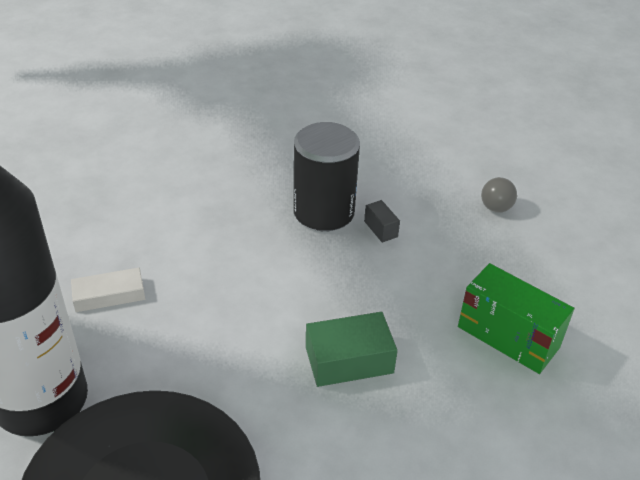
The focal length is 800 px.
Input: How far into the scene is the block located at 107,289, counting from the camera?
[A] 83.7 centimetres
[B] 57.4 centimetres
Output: A
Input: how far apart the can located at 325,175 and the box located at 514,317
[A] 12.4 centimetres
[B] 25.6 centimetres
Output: B
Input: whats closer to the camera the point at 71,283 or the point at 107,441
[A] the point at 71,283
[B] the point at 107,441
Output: B
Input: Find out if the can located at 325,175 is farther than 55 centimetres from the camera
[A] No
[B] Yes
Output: B
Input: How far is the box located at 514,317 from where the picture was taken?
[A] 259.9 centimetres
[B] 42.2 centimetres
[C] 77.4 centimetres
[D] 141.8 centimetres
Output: C
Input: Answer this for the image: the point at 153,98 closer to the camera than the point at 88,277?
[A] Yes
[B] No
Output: B
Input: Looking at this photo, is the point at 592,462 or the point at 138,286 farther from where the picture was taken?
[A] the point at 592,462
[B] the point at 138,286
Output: B
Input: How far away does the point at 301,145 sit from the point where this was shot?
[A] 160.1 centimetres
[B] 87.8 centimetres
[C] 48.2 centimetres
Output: B
